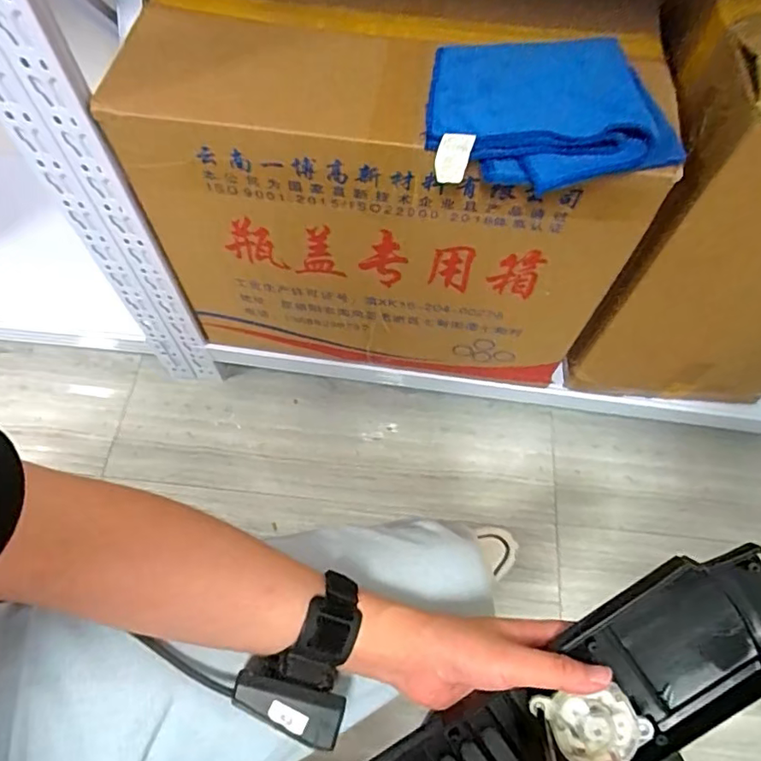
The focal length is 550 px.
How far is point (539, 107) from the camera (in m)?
0.510
